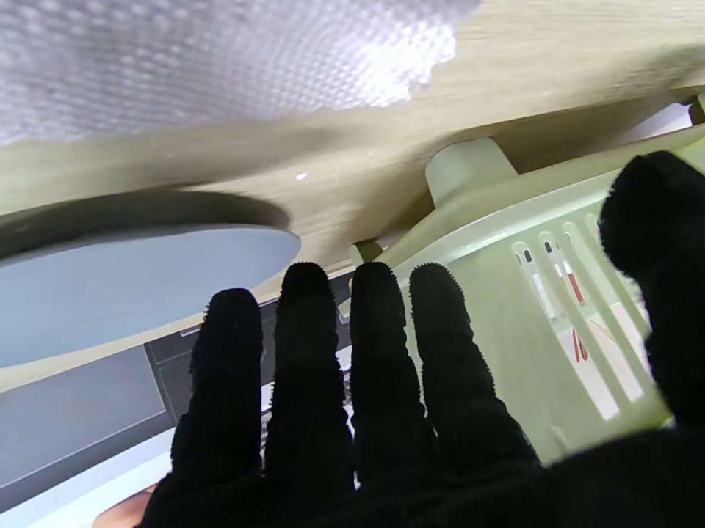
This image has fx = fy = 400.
What depth does the camera see point (499, 61) at?
=> 6.7 inches
Estimate the real-world distance between point (550, 150) and point (499, 61).
=> 8.3 inches
Compute the depth of point (559, 333) in camera coordinates.
=> 8.1 inches
Which one is closer up, point (380, 184) or point (604, 409)?
=> point (604, 409)
Which is closer: point (560, 201), point (550, 150)?
=> point (560, 201)
